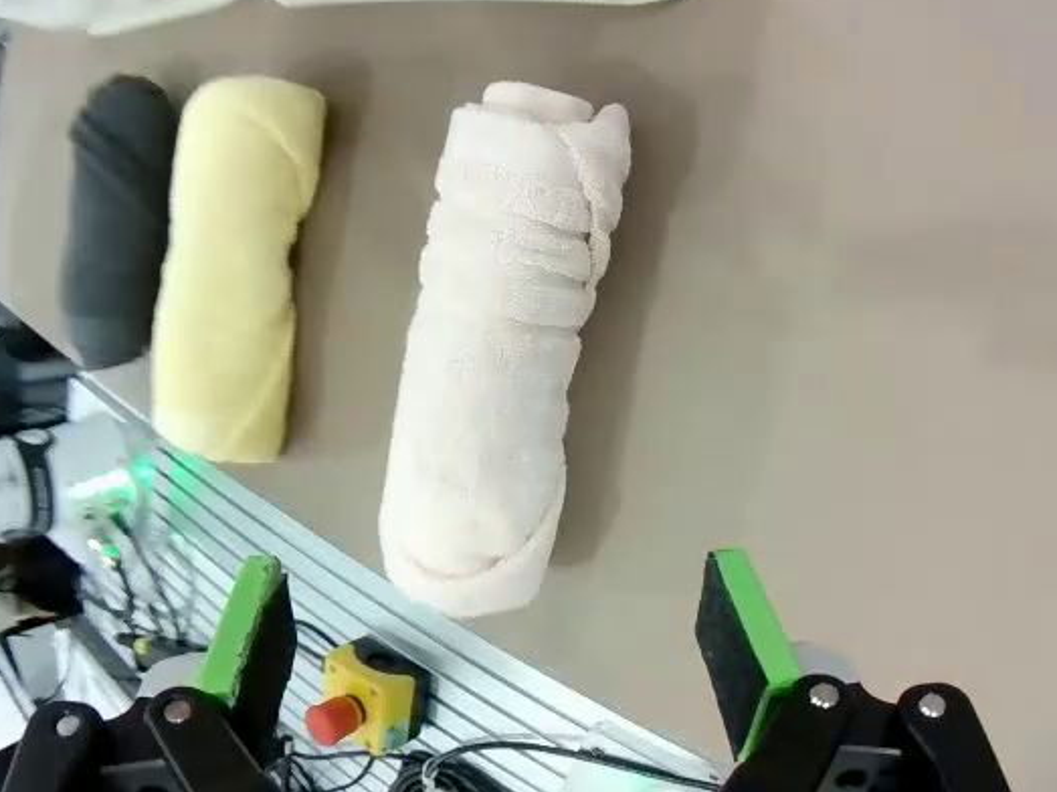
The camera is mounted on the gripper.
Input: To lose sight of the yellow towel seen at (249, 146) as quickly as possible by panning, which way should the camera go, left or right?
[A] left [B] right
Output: B
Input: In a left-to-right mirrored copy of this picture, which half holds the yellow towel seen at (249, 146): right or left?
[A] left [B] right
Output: B
